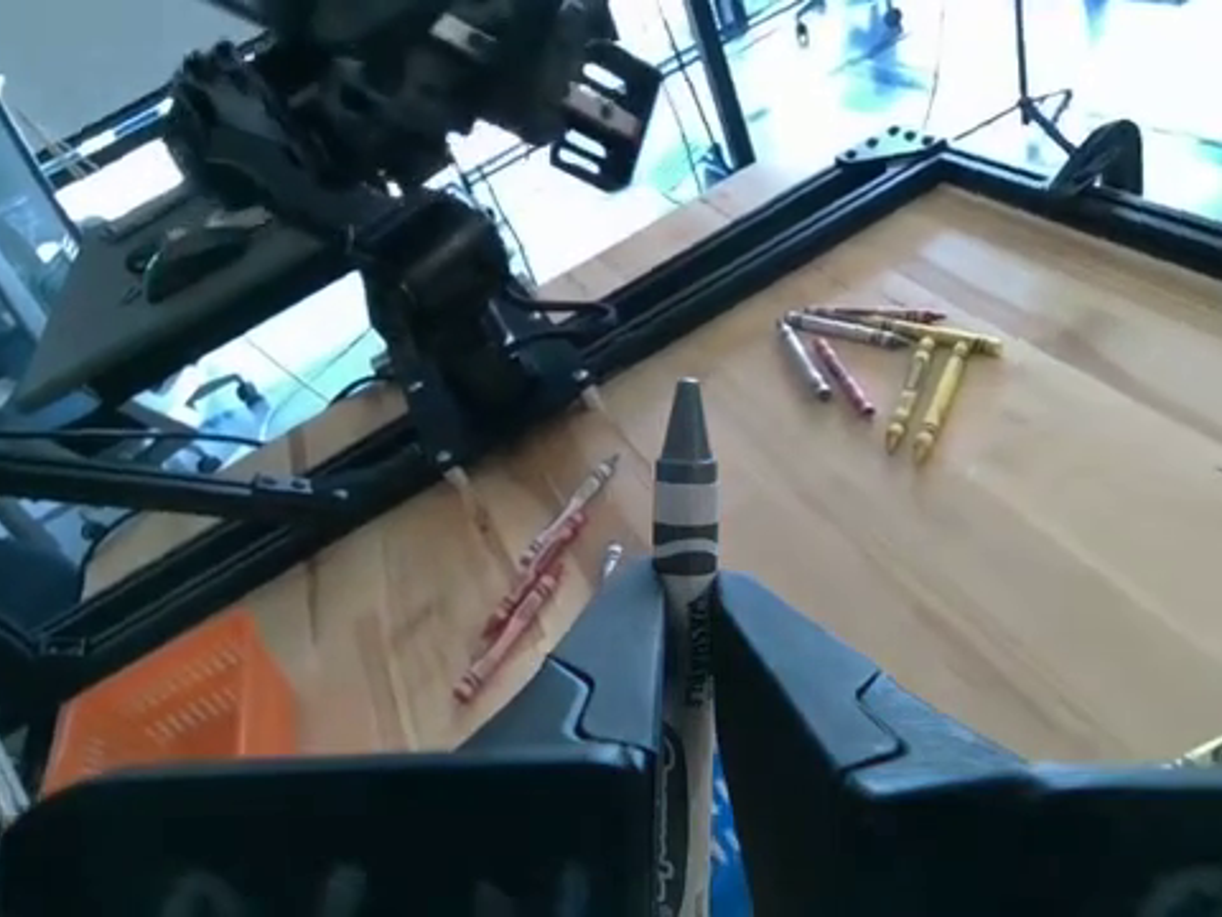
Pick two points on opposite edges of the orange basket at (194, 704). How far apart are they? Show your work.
True size ≈ 12.1 cm
Edges: (60, 715), (284, 679)
Size in pixels = √((284 − 60)² + (715 − 679)²) = 227 px
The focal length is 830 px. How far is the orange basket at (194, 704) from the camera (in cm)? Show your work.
Depth = focal length × true size ÷ size in pixels = 830 × 12.1 ÷ 227 = 44.2 cm
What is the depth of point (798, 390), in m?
0.508
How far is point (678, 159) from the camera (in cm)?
296.2
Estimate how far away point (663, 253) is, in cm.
69.4
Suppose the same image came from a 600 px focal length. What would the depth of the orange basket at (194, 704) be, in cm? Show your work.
Depth = focal length × true size ÷ size in pixels = 600 × 12.1 ÷ 227 = 32.0 cm
